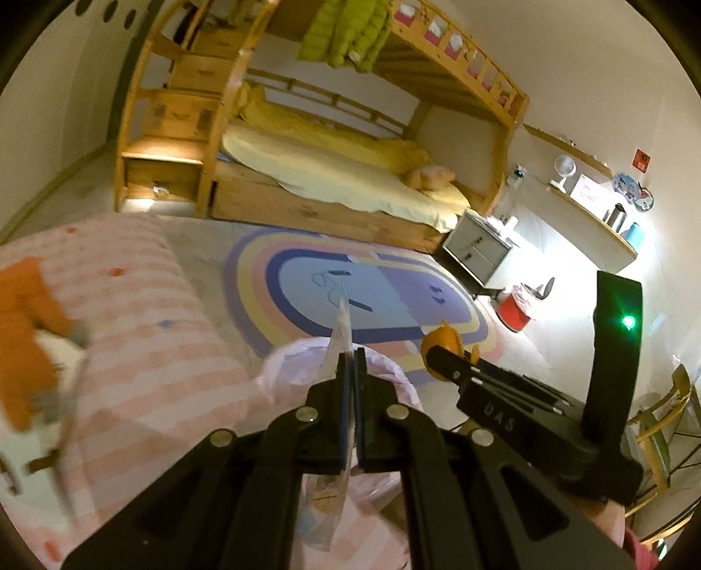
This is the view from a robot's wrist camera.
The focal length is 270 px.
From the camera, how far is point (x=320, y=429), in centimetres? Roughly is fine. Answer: Looks like 7 centimetres.
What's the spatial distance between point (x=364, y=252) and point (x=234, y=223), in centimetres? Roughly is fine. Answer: Just about 70 centimetres.
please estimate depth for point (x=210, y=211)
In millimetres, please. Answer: It's 1095 millimetres away.
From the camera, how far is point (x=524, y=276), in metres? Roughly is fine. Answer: Around 1.63 metres.
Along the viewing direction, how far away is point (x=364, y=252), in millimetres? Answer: Roughly 1452 millimetres from the viewpoint.
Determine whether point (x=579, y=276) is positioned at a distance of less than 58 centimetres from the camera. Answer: No.
